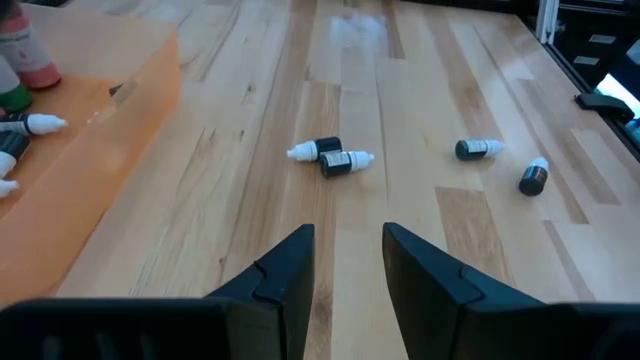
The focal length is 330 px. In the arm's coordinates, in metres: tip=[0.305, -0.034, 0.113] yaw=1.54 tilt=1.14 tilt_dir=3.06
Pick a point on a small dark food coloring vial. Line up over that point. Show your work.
Small dark food coloring vial: at (536, 173)
Going straight down, the gripper lands at: (318, 355)
Offset right in the picture ≈ 0.193 m
Offset up in the picture ≈ 0.148 m
Picture right, in the arm's axes = (cos(yaw), sin(yaw)) = (cos(1.54), sin(1.54)) = (0.031, 1.000)
Picture up, in the arm's axes = (-sin(yaw), cos(yaw)) = (-1.000, 0.031)
Move = offset right × picture right + offset up × picture up = 0.193 × (0.031, 1.000) + 0.148 × (-1.000, 0.031) = (-0.142, 0.198) m
New position = tip + move = (0.305, -0.034) + (-0.142, 0.198) = (0.163, 0.164) m
Distance to move = √((-0.142)² + 0.198²) = 0.244 m
Lined up before moving (within 0.02 m)? 0.244 ≥ 0.02, so no
